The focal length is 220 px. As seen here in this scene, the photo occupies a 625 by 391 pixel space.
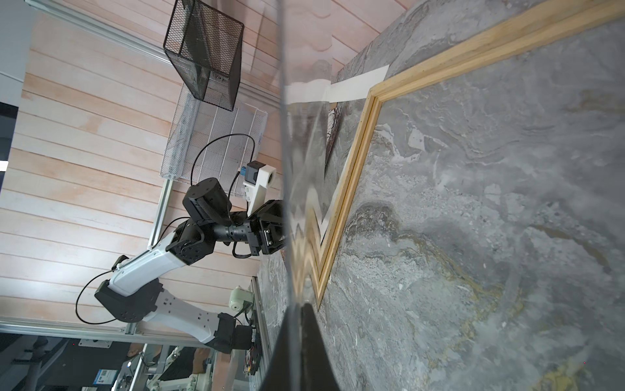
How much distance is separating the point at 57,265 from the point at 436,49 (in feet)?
4.167

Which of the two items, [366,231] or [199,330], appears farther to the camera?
[199,330]

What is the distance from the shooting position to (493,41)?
0.191 m

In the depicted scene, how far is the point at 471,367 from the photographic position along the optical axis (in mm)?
161

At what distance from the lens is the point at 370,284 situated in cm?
28.0

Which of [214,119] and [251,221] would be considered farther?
[214,119]

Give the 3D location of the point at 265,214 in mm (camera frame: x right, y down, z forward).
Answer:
(-55, 36, 375)

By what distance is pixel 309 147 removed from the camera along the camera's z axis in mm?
92

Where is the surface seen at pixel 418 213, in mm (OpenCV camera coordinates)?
(132, 22, 238)

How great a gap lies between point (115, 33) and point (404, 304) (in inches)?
43.55

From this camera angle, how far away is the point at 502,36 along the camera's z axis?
0.184 meters

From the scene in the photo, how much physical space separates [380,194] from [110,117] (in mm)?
983

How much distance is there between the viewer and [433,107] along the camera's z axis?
25.5 centimetres

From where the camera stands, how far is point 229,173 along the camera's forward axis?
822 millimetres

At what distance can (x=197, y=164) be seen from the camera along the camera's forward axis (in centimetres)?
79.4

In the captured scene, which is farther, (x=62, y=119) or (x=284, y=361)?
(x=62, y=119)

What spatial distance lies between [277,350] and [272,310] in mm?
613
